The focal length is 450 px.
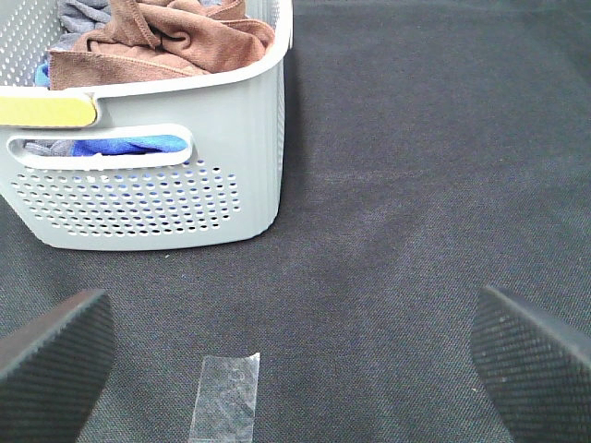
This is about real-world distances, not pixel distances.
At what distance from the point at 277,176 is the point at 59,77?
222 millimetres

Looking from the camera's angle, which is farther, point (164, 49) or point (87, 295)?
point (164, 49)

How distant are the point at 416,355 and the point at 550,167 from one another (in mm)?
270

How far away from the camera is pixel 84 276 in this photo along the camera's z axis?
408 millimetres

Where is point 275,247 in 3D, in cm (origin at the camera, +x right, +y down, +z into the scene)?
(-1.7, 4.4, 42.7)

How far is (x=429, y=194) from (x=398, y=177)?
0.121 ft

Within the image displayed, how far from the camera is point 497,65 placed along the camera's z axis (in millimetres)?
610

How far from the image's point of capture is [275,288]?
399mm

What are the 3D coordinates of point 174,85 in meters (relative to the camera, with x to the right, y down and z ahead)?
(-0.071, -0.070, 0.274)

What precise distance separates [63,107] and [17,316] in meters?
0.210

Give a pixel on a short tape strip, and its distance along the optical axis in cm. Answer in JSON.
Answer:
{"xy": [229, 392], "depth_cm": 34.3}

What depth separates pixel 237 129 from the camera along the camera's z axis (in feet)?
1.031

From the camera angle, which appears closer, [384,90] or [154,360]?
[154,360]

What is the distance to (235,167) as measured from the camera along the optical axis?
34.4 cm

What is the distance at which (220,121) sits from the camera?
30.4 cm

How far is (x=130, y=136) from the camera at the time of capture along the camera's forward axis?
0.299 metres

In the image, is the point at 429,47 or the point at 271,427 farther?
the point at 429,47

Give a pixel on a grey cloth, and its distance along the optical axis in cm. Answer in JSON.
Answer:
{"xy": [87, 15], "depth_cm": 53.7}

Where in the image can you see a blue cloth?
(128, 144)

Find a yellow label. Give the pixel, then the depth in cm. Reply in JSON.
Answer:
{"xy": [46, 109], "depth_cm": 27.3}

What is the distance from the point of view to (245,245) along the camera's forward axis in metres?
0.428
